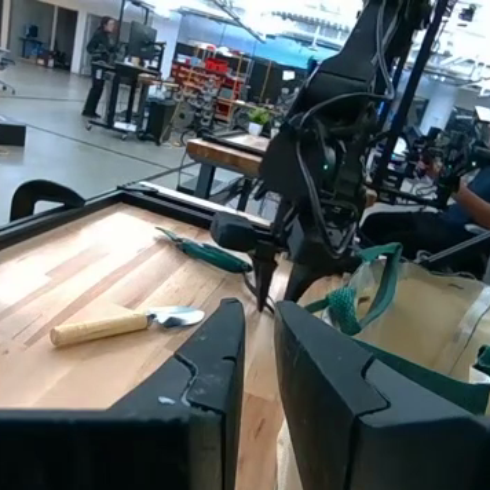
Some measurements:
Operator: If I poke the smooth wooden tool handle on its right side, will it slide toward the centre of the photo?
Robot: No
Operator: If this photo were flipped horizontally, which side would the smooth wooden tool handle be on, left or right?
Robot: Right
